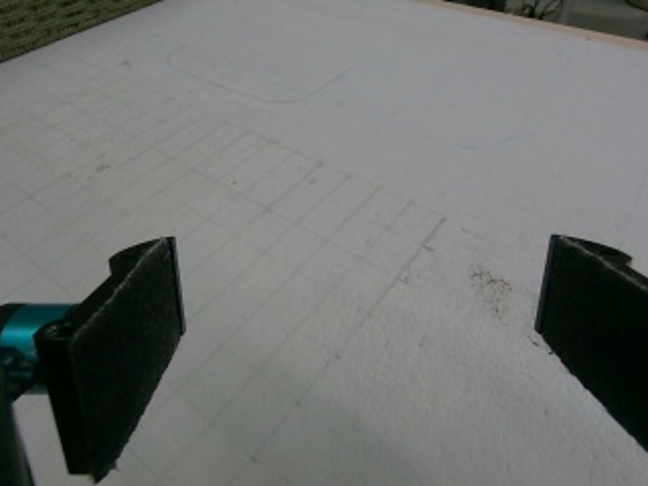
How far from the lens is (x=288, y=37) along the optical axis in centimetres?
38.2

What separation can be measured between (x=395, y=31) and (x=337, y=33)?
0.168 ft

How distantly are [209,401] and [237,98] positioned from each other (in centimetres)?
22.2

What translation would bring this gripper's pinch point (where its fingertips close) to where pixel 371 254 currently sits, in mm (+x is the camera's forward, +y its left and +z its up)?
(96, -16, 1)

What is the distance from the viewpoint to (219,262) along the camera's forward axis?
0.207m

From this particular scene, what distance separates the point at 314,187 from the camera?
243mm

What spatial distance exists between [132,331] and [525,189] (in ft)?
0.717

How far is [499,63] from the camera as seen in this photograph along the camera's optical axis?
1.107 ft

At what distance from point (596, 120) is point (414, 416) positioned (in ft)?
0.769

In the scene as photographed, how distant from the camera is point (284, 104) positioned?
0.304 meters

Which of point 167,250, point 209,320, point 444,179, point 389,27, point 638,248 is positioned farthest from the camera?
point 389,27

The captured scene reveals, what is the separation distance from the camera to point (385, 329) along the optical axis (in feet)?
0.594

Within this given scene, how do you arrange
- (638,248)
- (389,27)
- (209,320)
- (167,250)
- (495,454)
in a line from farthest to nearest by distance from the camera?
(389,27), (638,248), (209,320), (495,454), (167,250)

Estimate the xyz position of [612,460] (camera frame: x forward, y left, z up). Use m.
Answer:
(0.146, -0.095, -0.072)

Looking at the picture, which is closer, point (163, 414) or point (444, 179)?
point (163, 414)

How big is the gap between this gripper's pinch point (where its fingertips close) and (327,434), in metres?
0.072

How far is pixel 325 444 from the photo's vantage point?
0.493ft

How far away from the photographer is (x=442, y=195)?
236 mm

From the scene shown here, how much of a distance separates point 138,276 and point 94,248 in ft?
0.508

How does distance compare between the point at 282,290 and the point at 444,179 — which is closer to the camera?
the point at 282,290

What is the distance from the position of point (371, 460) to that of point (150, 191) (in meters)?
0.180

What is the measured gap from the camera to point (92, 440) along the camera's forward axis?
0.064 metres

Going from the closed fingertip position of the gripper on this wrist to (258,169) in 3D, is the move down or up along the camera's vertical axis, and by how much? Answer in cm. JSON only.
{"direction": "up", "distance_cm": 4.9}

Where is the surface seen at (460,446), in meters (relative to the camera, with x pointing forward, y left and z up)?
(0.149, -0.046, -0.069)

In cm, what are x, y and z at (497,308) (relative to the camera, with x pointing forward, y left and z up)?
(18.7, -7.3, -2.8)

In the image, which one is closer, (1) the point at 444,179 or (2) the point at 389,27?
(1) the point at 444,179

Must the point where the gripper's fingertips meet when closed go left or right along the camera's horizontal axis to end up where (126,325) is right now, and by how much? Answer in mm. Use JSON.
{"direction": "left", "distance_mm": 41}
